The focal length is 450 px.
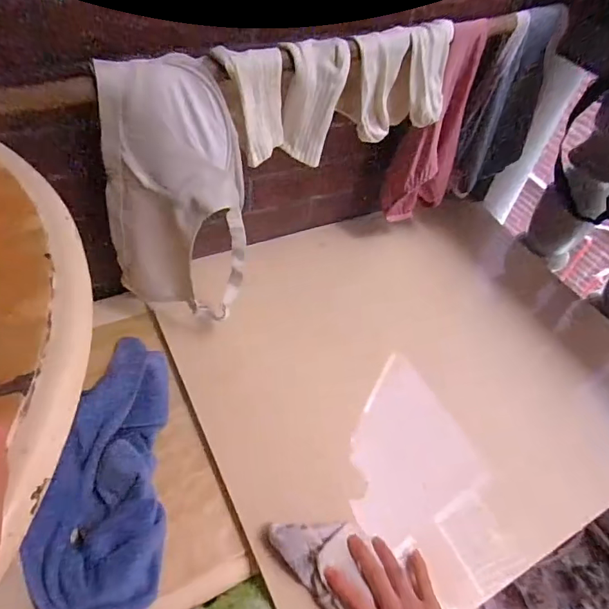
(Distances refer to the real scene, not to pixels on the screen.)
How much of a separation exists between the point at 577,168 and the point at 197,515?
89.4cm

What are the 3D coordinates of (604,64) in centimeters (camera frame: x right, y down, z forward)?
(52.0, -41.5, 78.1)

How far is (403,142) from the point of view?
0.71 metres

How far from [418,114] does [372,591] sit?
1.895 feet

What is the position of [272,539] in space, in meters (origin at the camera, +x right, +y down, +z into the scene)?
(-0.033, 0.245, 0.472)

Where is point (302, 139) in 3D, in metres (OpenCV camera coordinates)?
(-0.003, -0.212, 0.578)

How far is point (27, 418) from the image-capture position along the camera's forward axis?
0.25 m

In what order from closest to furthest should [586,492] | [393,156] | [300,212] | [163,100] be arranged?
[163,100]
[393,156]
[300,212]
[586,492]

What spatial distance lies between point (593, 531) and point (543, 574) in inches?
5.89

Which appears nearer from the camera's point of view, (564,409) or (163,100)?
(163,100)

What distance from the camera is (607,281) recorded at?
0.83 meters

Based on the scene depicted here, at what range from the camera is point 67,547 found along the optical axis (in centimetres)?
45.0

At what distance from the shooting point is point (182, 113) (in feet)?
1.54

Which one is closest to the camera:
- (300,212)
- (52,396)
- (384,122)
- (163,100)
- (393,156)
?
(52,396)

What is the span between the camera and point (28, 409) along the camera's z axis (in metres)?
0.25

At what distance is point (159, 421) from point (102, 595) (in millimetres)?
182

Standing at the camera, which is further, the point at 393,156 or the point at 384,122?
the point at 393,156

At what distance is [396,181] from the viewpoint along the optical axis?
74.3 cm

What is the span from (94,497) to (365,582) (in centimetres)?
29.9

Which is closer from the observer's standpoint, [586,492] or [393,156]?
[393,156]

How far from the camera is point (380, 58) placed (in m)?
0.56

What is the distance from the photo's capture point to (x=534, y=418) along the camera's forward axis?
1066 millimetres

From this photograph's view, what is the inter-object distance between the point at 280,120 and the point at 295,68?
0.195ft
